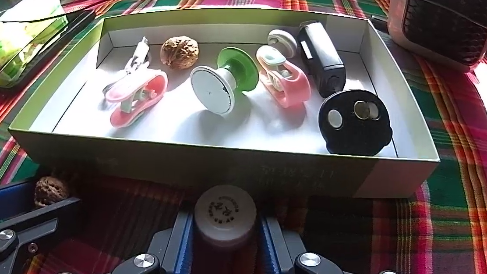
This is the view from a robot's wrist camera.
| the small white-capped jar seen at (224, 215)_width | 26 mm |
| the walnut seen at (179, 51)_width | 30 mm |
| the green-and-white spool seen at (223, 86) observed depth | 150 mm |
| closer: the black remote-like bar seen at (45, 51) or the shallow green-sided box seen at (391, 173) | the shallow green-sided box |
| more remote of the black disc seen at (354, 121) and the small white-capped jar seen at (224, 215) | the black disc |
